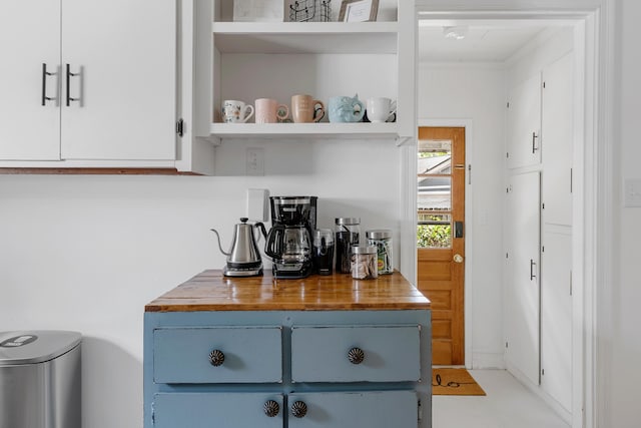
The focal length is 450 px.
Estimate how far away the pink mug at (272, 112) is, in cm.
164.0
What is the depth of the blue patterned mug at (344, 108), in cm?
163.1
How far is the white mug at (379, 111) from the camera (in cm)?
162.1
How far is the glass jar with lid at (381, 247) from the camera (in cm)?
168.4
